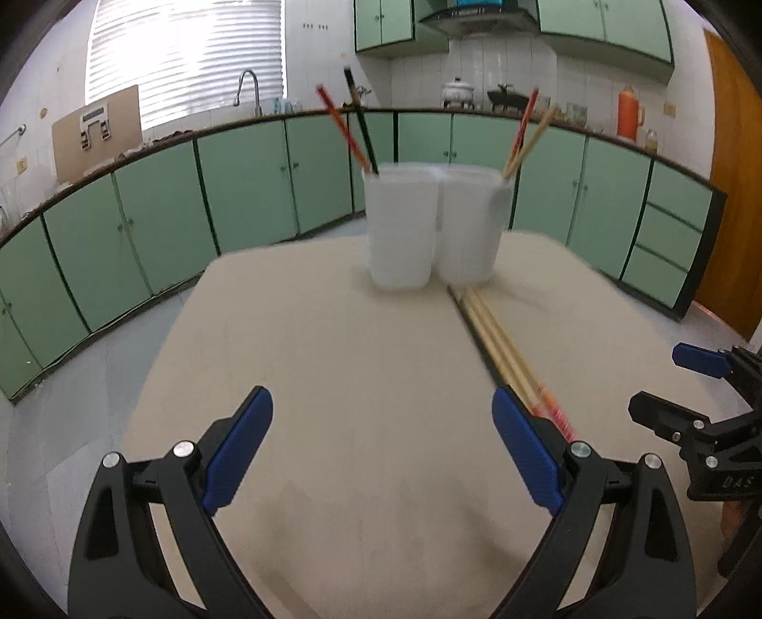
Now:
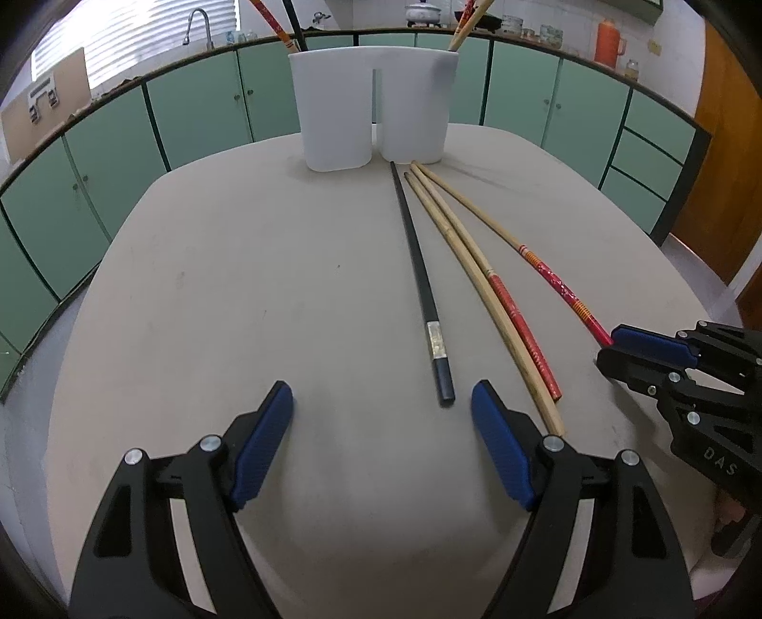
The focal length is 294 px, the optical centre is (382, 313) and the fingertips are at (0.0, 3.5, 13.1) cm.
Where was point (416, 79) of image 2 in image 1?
[474, 210]
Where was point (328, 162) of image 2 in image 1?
[393, 281]
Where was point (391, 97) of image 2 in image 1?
[450, 223]
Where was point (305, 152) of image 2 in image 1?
[370, 267]
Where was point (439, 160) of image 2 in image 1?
[489, 280]
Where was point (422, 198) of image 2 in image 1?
[478, 327]
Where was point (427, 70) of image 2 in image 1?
[485, 202]
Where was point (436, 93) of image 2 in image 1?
[491, 223]
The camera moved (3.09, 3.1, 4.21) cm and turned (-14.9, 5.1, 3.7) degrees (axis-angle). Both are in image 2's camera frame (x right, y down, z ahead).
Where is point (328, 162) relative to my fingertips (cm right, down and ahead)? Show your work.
In image 1: (393, 281)
Lens distortion: too large to triangulate
Estimated depth ≈ 24.9 cm
Right of the camera ≈ -5.1 cm
Down from the camera ≈ -14.3 cm
Offset = (right, down, depth) - fingertips = (-5.1, -14.3, 24.9) - (0.0, 3.5, 13.1) = (-5.1, -17.8, 11.8) cm
Would the fingertips close on that exact spot? no
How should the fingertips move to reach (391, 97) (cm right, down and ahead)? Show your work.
In image 1: (450, 223)
Lens distortion: too large to triangulate
Estimated depth ≈ 21.0 cm
Right of the camera ≈ 0.7 cm
Down from the camera ≈ -19.2 cm
Offset = (right, down, depth) - fingertips = (0.7, -19.2, 21.0) - (0.0, 3.5, 13.1) = (0.7, -22.7, 7.9) cm
Would the fingertips close on that exact spot? no
